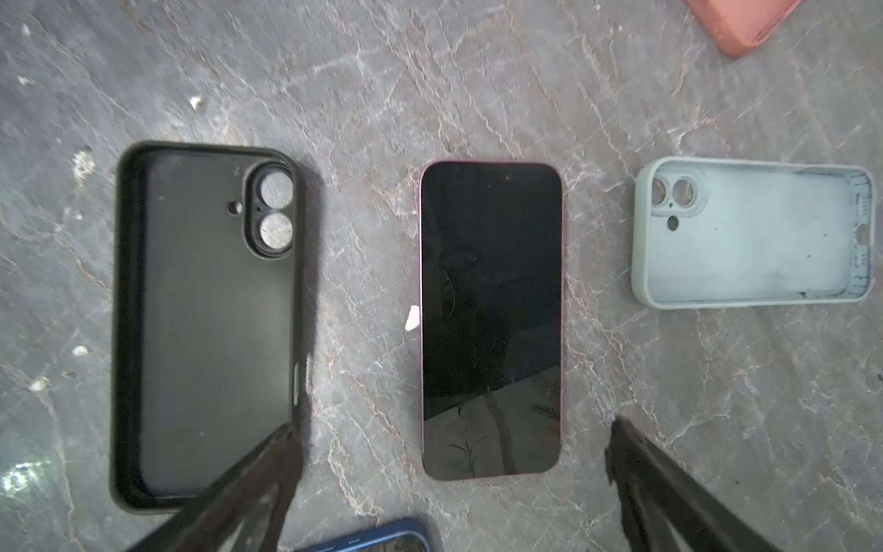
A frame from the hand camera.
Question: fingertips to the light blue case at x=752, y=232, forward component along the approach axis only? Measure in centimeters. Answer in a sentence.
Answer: The fingertips would draw even with the light blue case at x=752, y=232 after a forward move of 10.5 centimeters.

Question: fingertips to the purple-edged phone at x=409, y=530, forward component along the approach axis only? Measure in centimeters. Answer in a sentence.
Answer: The fingertips would draw even with the purple-edged phone at x=409, y=530 after a forward move of 1.9 centimeters.

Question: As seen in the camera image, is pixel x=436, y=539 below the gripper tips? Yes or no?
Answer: Yes.

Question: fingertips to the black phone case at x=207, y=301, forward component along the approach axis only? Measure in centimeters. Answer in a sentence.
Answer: The fingertips would draw even with the black phone case at x=207, y=301 after a forward move of 5.9 centimeters.

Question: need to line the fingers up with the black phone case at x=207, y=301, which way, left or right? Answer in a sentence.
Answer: In the photo, the black phone case at x=207, y=301 is found to the left of the gripper.

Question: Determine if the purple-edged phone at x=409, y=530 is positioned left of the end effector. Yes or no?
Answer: yes

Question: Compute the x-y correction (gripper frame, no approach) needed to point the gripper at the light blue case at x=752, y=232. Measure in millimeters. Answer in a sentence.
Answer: Move the gripper 175 millimeters to the right and 22 millimeters up.

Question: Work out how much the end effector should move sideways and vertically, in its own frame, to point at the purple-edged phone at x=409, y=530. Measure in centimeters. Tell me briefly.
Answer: You'd move 2.0 centimeters to the left and 8.7 centimeters down.

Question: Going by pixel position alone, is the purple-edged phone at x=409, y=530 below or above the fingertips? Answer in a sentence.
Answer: The purple-edged phone at x=409, y=530 appears below the fingertips in the shot.

